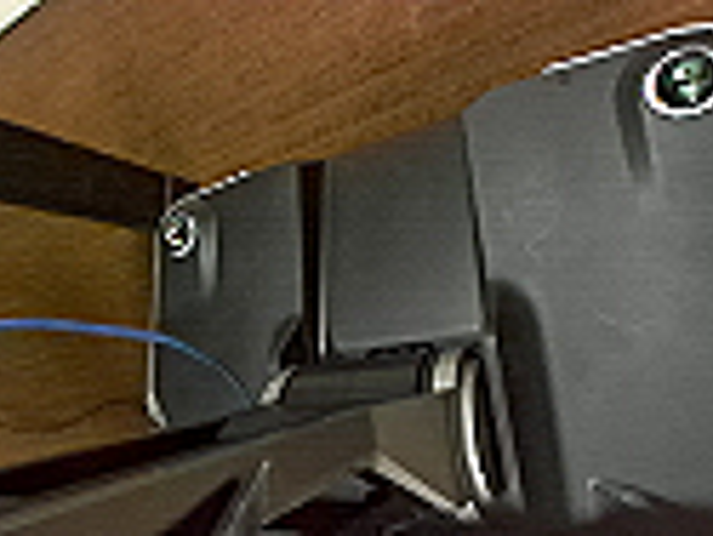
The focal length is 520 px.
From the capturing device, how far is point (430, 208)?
1.713 ft

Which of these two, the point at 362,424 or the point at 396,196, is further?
the point at 396,196

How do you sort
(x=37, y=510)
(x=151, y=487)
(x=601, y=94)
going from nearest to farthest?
(x=37, y=510) < (x=151, y=487) < (x=601, y=94)

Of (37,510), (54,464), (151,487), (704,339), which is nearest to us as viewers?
(37,510)

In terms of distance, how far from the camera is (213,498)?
17.8cm

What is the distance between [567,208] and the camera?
0.418 metres

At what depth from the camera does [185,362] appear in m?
0.603

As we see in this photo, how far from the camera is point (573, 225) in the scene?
1.357 ft

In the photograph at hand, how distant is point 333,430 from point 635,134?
330mm

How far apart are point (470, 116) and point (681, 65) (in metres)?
0.166

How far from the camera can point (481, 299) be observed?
458 millimetres

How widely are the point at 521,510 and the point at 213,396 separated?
344 millimetres

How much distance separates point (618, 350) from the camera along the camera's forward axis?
384 mm

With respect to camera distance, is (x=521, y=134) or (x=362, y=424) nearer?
(x=362, y=424)

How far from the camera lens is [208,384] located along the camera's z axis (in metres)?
0.579

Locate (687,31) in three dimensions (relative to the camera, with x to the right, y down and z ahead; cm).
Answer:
(25.4, -18.3, 39.4)

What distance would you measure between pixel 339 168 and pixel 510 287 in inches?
10.55

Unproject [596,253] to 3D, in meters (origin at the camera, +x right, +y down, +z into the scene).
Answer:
(0.188, -0.011, 0.402)

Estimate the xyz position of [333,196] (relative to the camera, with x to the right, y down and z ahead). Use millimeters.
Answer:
(-26, -83, 594)

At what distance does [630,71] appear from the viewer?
41.0 cm

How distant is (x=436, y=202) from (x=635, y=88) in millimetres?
196

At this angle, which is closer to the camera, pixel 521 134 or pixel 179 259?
pixel 521 134

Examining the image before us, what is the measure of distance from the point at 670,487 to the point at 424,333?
0.220 m
